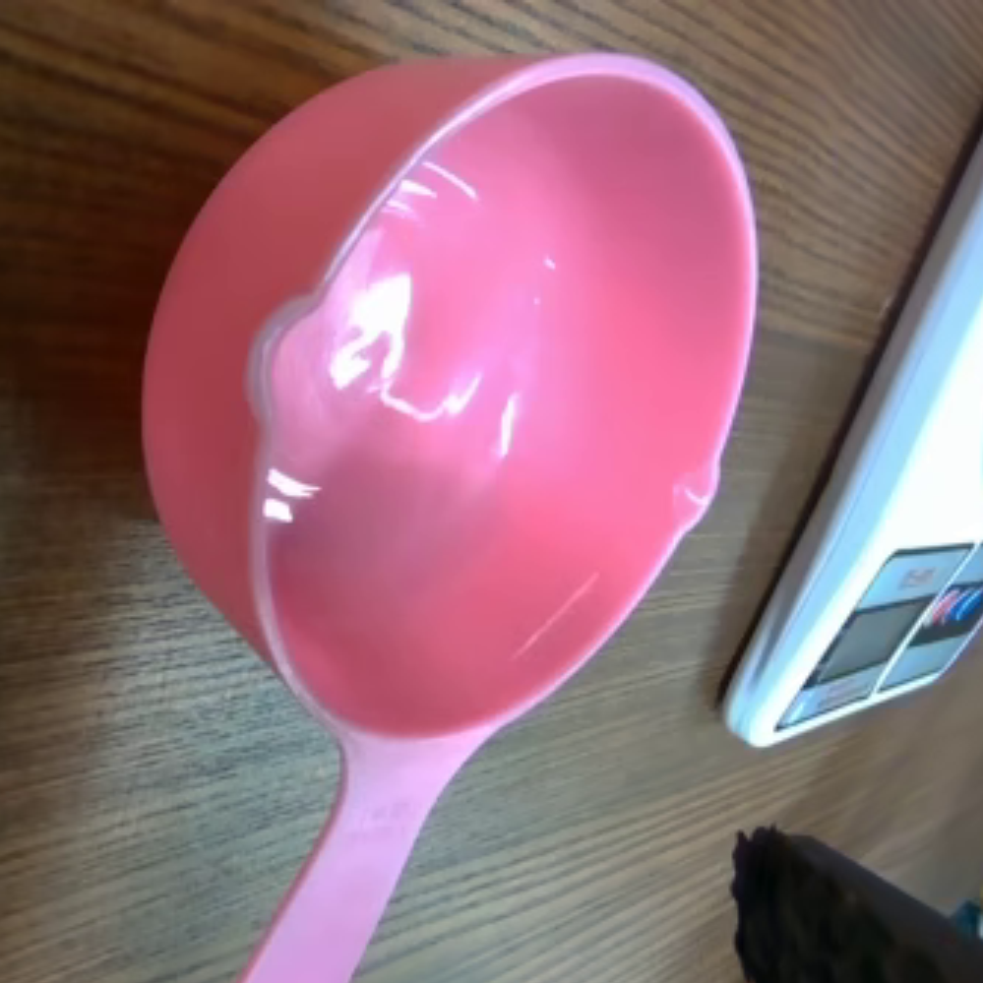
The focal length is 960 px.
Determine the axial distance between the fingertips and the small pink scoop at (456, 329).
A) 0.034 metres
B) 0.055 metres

B

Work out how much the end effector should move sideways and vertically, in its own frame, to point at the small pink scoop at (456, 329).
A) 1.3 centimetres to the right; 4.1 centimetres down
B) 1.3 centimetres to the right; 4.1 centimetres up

B

